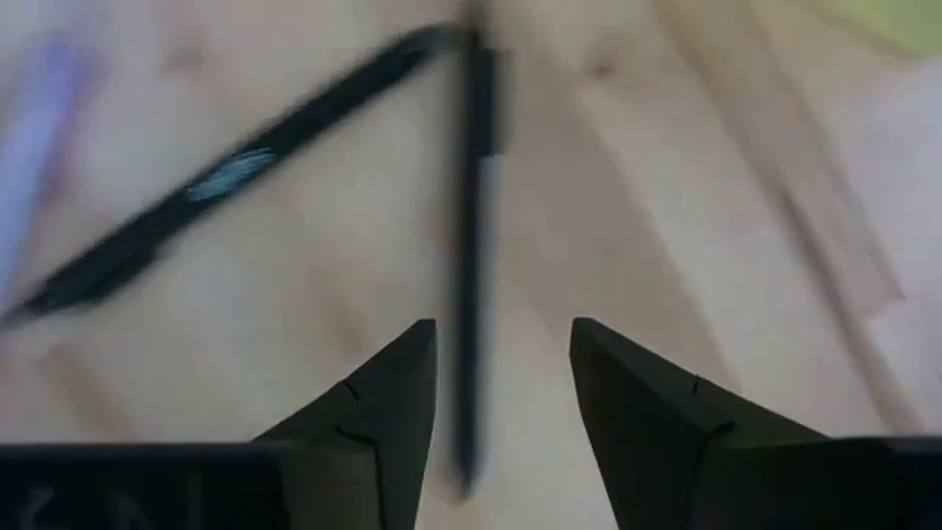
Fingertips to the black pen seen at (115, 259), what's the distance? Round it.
roughly 5 in
